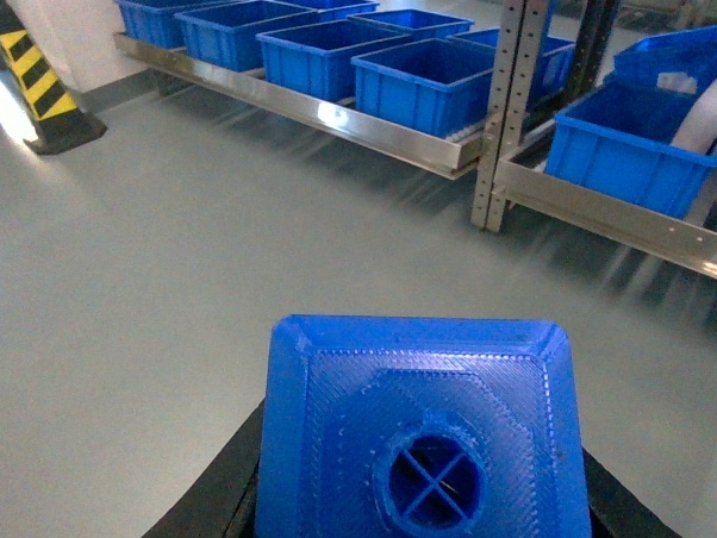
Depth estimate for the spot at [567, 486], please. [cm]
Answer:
I'd estimate 6.3 cm.
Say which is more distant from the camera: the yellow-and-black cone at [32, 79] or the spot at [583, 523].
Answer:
The yellow-and-black cone at [32, 79] is the more distant one.
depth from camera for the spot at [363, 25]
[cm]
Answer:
195.8 cm from the camera.
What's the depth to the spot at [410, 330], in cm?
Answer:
7.0 cm from the camera.
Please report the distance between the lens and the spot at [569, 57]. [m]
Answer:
1.796 m.
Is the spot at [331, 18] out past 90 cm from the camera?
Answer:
yes
